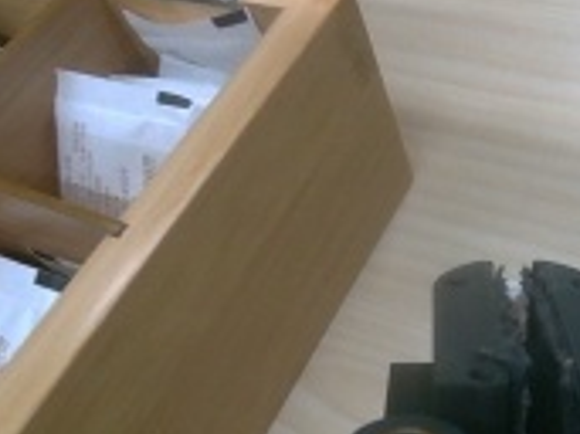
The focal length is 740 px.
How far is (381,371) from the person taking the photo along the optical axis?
201 millimetres

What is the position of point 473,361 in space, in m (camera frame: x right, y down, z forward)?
(0.020, 0.016, 0.079)

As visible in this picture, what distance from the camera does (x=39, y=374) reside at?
0.465 ft

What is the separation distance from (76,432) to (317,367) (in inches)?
3.05

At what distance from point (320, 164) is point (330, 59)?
1.02 inches

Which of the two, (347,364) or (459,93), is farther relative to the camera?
(459,93)

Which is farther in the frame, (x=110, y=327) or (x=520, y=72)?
(x=520, y=72)

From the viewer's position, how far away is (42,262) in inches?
8.23

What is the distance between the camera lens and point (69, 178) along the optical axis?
21.9 centimetres

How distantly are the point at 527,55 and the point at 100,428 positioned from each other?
186 mm

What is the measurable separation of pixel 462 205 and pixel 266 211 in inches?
2.95

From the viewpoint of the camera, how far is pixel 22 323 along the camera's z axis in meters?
0.182

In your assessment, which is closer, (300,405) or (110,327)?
(110,327)

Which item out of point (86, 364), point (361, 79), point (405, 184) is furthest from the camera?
point (405, 184)

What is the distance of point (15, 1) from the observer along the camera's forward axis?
10.03 inches

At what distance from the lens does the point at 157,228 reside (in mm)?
154

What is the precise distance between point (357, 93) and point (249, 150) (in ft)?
0.145

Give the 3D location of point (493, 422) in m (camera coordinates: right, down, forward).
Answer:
(0.021, 0.022, 0.074)

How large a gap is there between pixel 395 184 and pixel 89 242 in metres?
0.094

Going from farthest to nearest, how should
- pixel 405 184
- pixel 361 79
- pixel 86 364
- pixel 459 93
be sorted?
pixel 459 93 → pixel 405 184 → pixel 361 79 → pixel 86 364

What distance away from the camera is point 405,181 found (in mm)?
231

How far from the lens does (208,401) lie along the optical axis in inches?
6.98

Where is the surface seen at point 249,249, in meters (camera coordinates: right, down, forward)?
(-0.009, 0.008, 0.176)
